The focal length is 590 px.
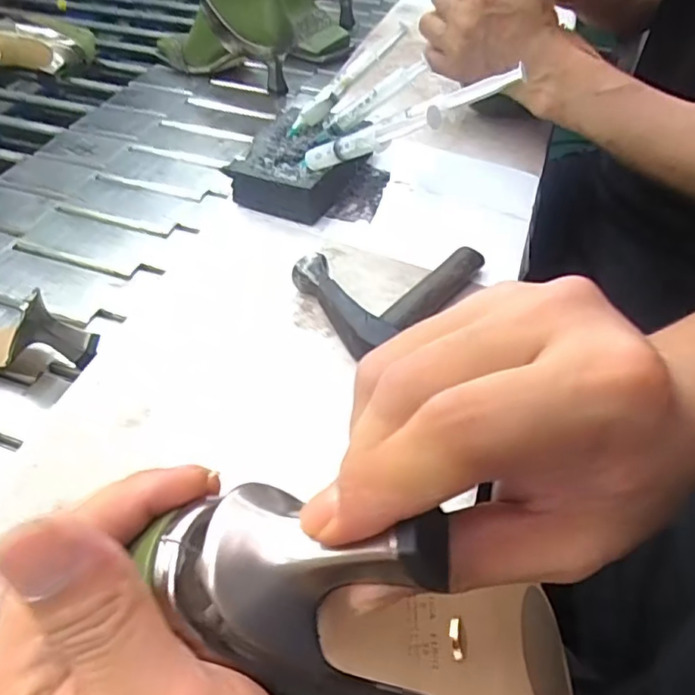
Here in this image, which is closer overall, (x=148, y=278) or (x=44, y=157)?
(x=148, y=278)

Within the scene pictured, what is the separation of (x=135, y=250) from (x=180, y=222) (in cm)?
5.7

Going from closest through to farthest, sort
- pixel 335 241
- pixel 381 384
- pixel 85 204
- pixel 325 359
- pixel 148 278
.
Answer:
pixel 381 384
pixel 325 359
pixel 335 241
pixel 148 278
pixel 85 204

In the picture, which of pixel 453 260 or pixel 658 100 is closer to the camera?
pixel 453 260

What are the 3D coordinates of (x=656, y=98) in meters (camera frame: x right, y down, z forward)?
(0.260, -0.210, 0.493)

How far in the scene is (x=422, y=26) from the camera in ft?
1.764

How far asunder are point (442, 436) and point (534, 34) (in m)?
0.494

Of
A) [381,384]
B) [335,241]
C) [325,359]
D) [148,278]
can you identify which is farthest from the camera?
[148,278]

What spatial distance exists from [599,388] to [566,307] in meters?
0.028

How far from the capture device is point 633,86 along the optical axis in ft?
1.622

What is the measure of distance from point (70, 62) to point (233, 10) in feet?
0.818

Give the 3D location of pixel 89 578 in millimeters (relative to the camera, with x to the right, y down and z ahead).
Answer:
(-60, 54, 136)

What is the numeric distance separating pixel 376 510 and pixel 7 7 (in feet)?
4.115

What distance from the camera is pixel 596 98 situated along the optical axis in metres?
0.501

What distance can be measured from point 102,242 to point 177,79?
1.225 feet

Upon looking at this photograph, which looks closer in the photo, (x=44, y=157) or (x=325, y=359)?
(x=325, y=359)

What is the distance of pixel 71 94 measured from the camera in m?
0.785

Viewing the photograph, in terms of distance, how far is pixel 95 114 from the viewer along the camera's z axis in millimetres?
745

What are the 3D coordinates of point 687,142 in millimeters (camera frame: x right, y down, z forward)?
(286, -172, 492)

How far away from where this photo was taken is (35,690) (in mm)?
139

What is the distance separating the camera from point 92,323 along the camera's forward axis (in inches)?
18.80

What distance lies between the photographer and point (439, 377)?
0.148 m

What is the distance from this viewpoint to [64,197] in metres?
0.596
